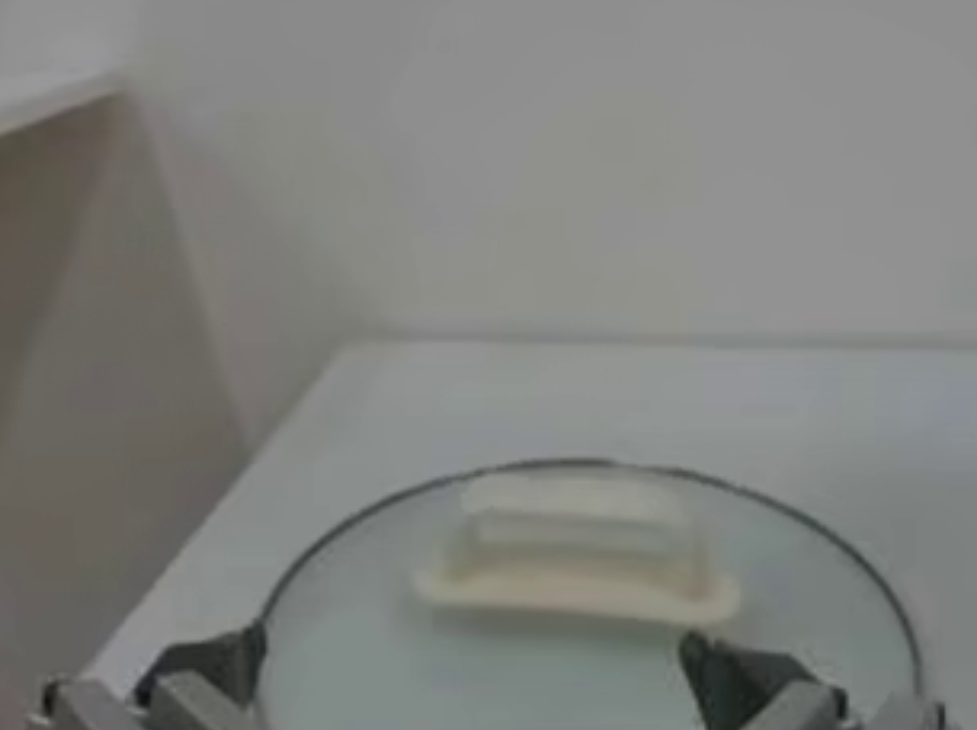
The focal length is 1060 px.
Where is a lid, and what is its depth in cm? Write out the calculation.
Position in the image: (402, 667)
Endpoints: (275, 601), (902, 610)
Apparent size = √((902 - 275)² + (610 - 601)²) = 627 px
True size ≈ 28.1 cm
Depth = focal length × true size / apparent size = 1060 × 28.1 / 627 = 47.5 cm
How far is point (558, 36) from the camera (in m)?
0.678
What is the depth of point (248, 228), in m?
0.784
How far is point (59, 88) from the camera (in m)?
0.708
